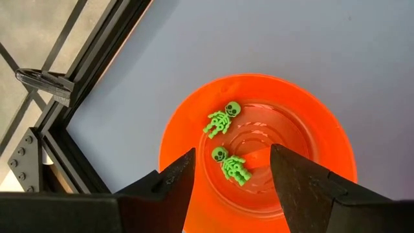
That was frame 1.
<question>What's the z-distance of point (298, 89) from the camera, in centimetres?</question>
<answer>It's roughly 11.4 cm from the lens.</answer>
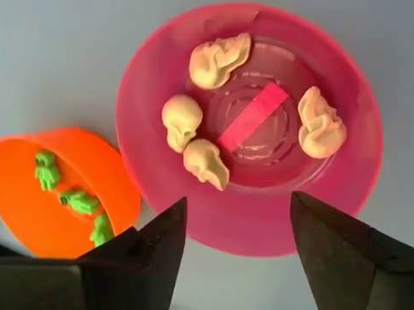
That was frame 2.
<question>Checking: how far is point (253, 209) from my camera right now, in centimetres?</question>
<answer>Point (253, 209) sits about 16.3 cm away.</answer>
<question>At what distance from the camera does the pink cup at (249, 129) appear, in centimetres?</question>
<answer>About 15.9 cm from the camera.</answer>
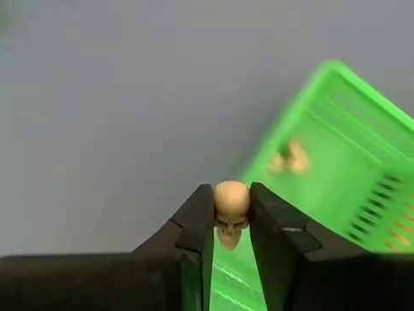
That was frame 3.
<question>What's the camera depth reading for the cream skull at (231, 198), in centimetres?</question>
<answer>Close to 9.6 cm.</answer>
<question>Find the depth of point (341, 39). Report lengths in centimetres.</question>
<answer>Roughly 19.7 cm from the viewpoint.</answer>
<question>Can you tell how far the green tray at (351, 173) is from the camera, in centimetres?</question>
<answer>Depth: 20.6 cm.</answer>
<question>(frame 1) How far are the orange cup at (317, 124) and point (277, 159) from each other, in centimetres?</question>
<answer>Somewhere around 5.1 cm.</answer>
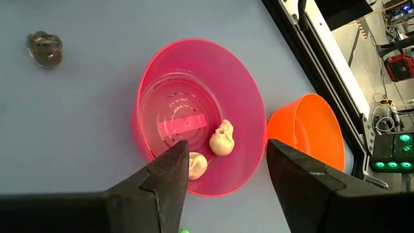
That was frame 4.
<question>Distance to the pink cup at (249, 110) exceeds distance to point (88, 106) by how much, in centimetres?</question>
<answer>Roughly 5.3 cm farther from the camera.</answer>
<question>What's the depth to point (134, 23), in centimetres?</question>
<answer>18.3 cm.</answer>
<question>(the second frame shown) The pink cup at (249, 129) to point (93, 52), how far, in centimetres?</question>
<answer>~11.0 cm</answer>
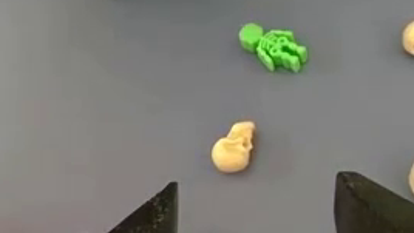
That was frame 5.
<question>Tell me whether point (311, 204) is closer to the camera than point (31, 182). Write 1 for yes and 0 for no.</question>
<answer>1</answer>
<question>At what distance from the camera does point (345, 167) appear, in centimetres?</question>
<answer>I'd say 20.8 cm.</answer>
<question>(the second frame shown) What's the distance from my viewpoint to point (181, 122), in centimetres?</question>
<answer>Point (181, 122) sits about 15.3 cm away.</answer>
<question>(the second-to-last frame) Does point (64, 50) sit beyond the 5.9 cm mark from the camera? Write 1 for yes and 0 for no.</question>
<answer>1</answer>
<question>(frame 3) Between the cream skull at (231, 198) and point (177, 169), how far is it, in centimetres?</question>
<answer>I get 10.1 cm.</answer>
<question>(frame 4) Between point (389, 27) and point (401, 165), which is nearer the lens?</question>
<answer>Point (401, 165) is nearer.</answer>
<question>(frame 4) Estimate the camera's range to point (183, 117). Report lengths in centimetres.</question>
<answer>About 19.1 cm.</answer>
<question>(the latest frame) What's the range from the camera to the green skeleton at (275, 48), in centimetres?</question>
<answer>I'd estimate 23.3 cm.</answer>
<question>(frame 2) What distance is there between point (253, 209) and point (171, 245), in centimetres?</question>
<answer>Just about 9.3 cm.</answer>
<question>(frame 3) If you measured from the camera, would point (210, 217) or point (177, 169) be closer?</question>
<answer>Point (210, 217), I think.</answer>
